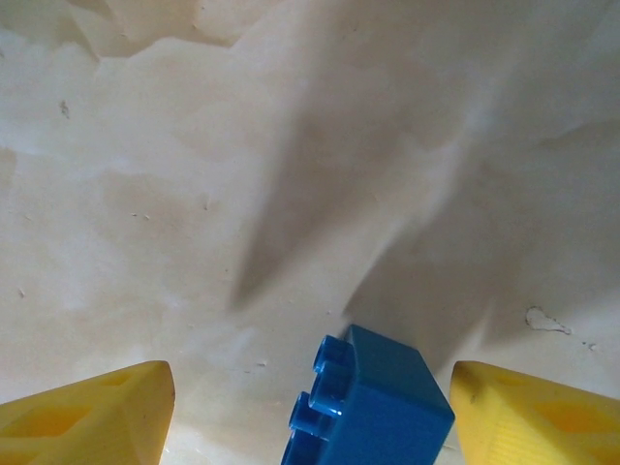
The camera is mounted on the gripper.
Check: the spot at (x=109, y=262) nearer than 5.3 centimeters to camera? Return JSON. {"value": false}
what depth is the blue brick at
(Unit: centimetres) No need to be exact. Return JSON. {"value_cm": 7}
